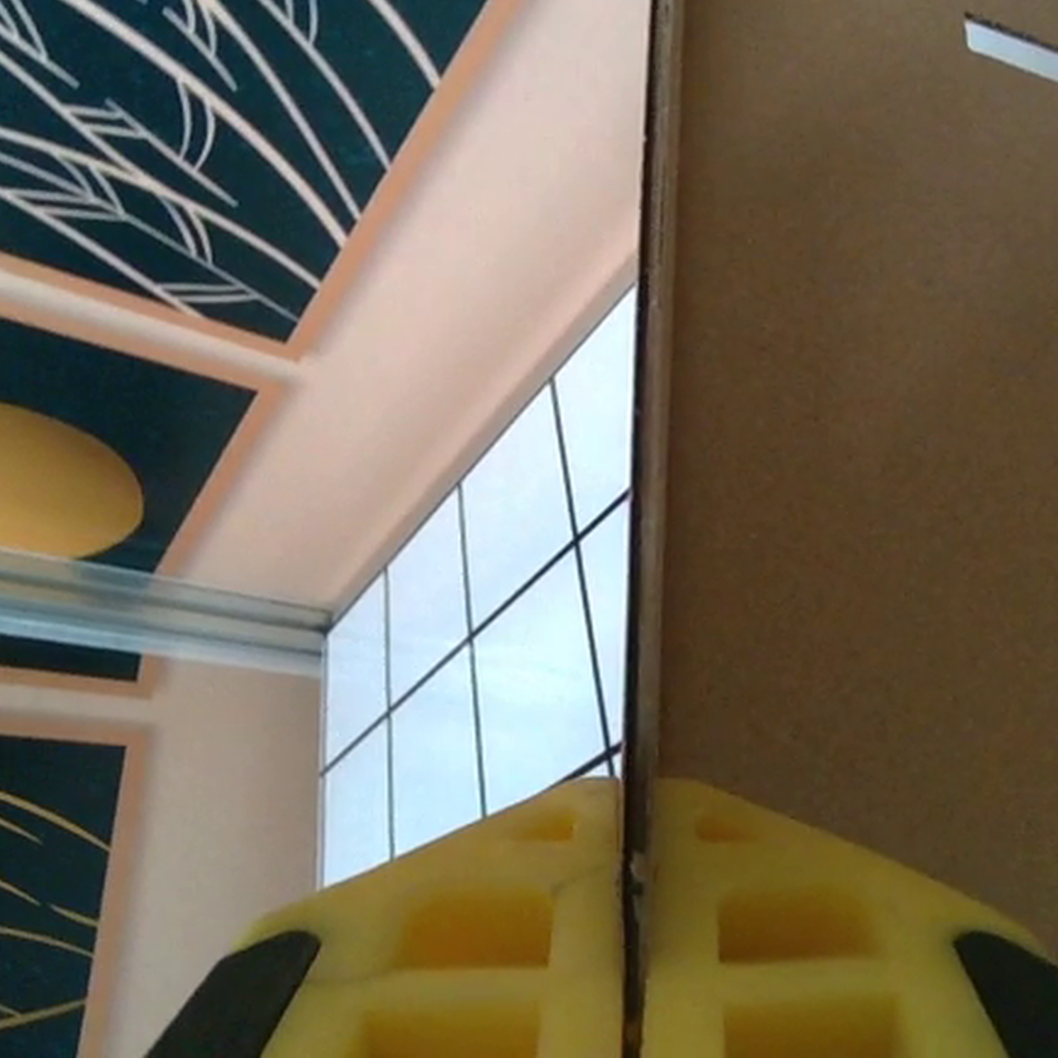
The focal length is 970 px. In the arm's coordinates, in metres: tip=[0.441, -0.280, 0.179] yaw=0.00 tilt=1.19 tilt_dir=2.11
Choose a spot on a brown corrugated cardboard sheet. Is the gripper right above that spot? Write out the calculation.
Brown corrugated cardboard sheet: pixel (1027, 593)
Spot straight below the gripper: (1003, 863)
Gap right in the picture ≈ 0.009 m
Gap up in the picture ≈ 0.037 m
Picture right, in the arm's axes = (cos(yaw), sin(yaw)) = (cos(0.00), sin(0.00)) = (1.000, 0.000)
Picture up, in the arm's axes = (-sin(yaw), cos(yaw)) = (0.000, 1.000)
Move = gap right × picture right + gap up × picture up = 0.009 × (1.000, 0.000) + 0.037 × (0.000, 1.000) = (0.009, 0.037) m
New position = tip + move = (0.441, -0.280) + (0.009, 0.037) = (0.450, -0.243) m
Distance to move = √(0.009² + 0.037²) = 0.038 m
Lined up (within 0.02 m)? 0.038 ≥ 0.02, so no
